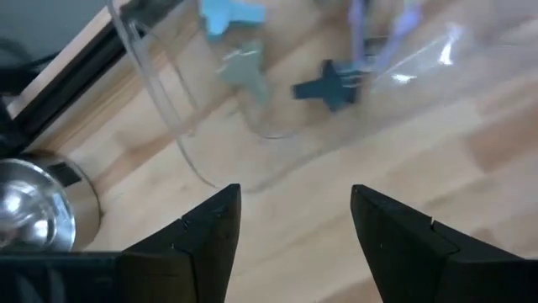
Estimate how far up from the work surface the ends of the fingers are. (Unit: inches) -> 5.8
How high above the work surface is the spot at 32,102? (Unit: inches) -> 0.6
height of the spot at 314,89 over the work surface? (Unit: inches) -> 1.2
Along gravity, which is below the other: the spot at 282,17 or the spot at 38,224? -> spot at 282,17
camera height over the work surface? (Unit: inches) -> 9.9
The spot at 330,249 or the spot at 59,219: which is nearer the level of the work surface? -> spot at 330,249
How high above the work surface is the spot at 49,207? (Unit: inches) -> 1.5
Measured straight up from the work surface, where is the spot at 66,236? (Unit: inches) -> 1.3
